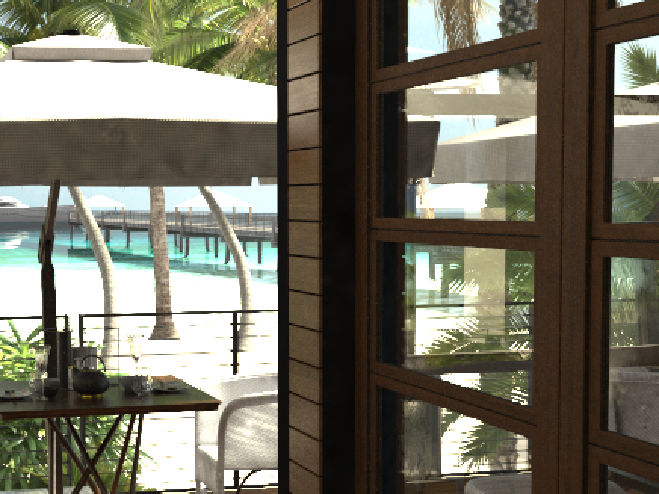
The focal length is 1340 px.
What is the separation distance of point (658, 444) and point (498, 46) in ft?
3.68

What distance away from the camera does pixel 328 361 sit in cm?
432

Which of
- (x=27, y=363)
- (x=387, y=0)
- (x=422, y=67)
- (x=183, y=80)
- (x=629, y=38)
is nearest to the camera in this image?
(x=629, y=38)

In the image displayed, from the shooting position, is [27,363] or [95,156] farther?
[27,363]

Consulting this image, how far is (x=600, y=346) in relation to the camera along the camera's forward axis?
299 cm

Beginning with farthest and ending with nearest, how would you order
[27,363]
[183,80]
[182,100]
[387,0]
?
[27,363], [183,80], [182,100], [387,0]

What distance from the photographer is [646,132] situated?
2.84m

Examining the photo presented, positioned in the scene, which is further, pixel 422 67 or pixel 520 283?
pixel 422 67

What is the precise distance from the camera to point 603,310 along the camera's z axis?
9.80 ft

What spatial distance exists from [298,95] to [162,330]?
1224 inches

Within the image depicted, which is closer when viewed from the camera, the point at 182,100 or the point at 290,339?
the point at 290,339

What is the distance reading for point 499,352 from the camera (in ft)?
11.3

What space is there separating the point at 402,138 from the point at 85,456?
2485 millimetres

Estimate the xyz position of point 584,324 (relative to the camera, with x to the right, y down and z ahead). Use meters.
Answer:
(0.55, 0.17, 3.03)

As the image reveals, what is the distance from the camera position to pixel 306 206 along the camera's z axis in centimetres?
441

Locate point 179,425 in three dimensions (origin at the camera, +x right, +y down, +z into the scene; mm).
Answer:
(-2451, 2919, 21730)

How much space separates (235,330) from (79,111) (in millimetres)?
2704

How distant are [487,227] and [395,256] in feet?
2.10

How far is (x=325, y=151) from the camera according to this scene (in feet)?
14.1

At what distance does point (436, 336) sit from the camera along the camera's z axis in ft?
12.5

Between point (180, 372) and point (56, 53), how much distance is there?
920 inches

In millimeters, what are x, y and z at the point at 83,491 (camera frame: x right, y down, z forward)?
(-1263, 1265, 6788)

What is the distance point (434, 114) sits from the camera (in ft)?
12.5
